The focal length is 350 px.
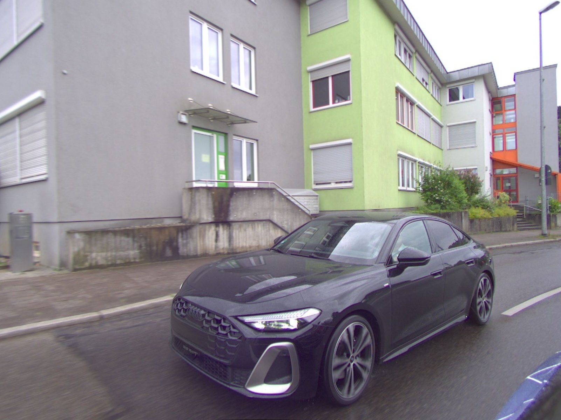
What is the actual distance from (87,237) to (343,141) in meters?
10.0

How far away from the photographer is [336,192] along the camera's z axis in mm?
14291

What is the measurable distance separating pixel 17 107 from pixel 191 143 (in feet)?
13.7

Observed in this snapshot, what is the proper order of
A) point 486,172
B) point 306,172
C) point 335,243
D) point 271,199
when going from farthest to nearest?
point 486,172 > point 306,172 > point 271,199 > point 335,243

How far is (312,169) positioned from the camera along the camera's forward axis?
1498 centimetres

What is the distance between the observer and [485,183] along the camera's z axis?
2531 cm

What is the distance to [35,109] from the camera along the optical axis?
7.56 meters

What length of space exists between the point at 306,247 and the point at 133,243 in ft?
15.7

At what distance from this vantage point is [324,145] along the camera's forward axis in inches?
571

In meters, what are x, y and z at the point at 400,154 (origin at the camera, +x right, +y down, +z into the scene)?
(5.94, -2.69, 17.71)

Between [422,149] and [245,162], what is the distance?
43.7 ft

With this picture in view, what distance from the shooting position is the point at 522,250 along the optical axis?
12.1m

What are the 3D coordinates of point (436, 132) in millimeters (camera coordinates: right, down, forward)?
(10710, -5174, 24643)

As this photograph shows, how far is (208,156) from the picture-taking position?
10.6m

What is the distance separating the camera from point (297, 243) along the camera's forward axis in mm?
4503

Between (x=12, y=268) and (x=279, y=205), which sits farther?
(x=279, y=205)

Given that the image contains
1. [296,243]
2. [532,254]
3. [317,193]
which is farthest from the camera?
[317,193]

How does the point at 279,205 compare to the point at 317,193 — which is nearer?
the point at 279,205

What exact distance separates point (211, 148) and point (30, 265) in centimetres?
568

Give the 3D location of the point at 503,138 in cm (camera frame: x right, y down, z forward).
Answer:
(1864, -579, 3037)

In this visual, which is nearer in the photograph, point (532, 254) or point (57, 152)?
point (57, 152)

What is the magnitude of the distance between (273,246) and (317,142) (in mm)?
10985

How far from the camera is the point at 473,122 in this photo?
2567 centimetres
